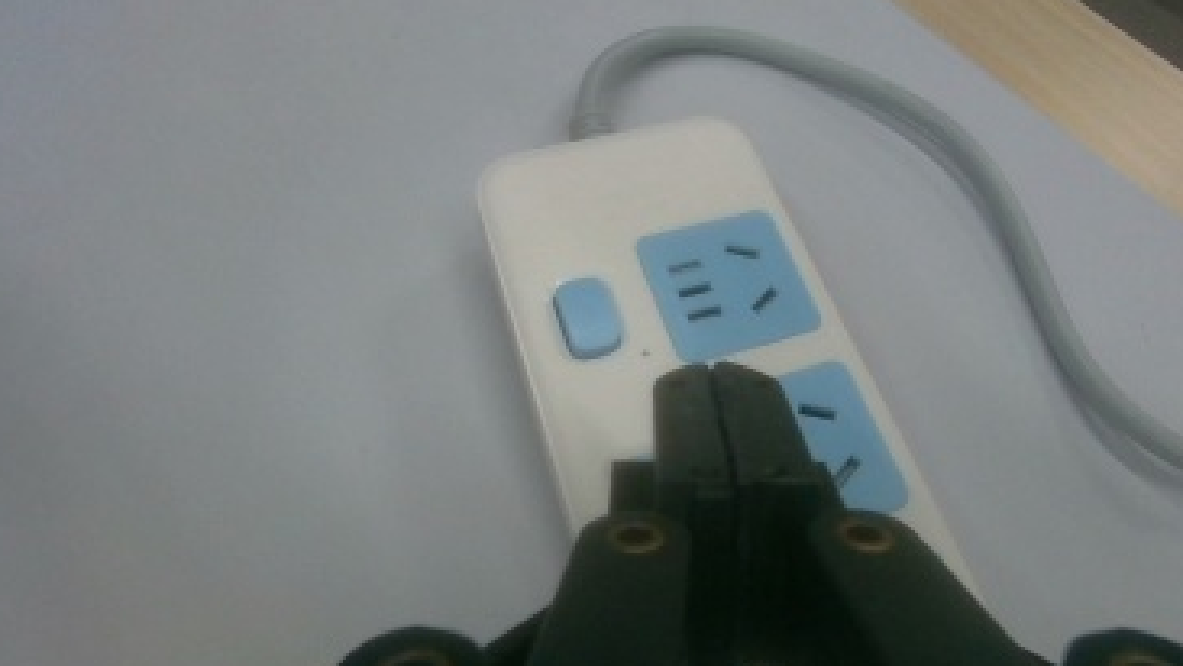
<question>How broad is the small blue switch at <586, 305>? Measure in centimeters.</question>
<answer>1.3 centimeters.</answer>
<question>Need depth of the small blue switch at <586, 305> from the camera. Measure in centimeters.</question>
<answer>15.5 centimeters.</answer>
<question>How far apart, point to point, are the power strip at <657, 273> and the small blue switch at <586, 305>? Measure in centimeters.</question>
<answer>1.9 centimeters.</answer>
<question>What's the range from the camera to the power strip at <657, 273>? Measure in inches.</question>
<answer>6.3 inches.</answer>
